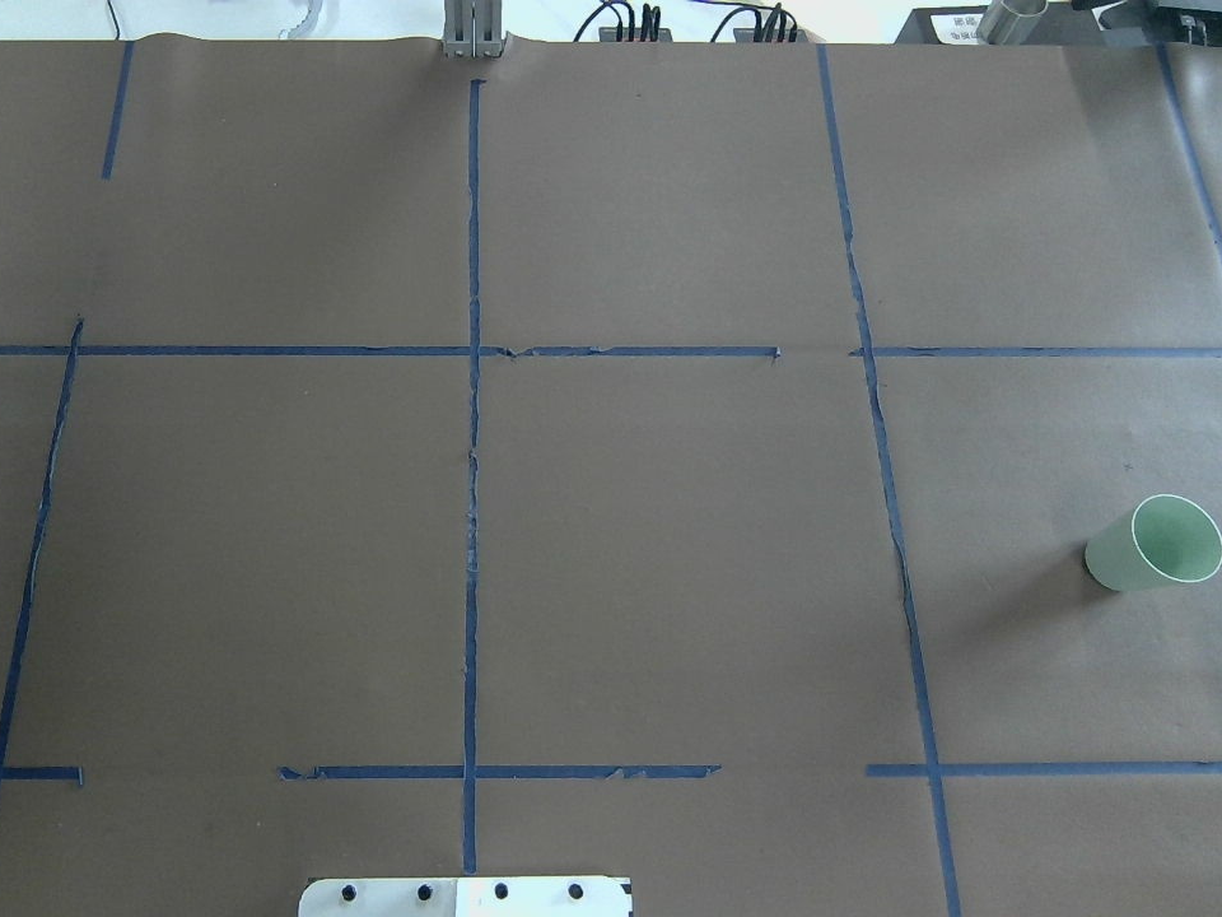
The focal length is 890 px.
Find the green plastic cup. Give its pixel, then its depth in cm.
(1165, 539), 79.7 cm
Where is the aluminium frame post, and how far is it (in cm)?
(471, 28), 98.9 cm
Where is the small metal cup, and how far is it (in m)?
(1006, 22), 1.076 m
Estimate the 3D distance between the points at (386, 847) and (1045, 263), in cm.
87.7
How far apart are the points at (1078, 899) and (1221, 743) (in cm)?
19.3
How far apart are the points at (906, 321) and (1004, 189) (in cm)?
21.8
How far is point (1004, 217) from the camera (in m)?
0.962
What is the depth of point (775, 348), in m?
0.898
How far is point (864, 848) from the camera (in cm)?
73.5
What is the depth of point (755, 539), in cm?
82.9
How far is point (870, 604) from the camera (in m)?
0.812
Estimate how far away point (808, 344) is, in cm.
90.3
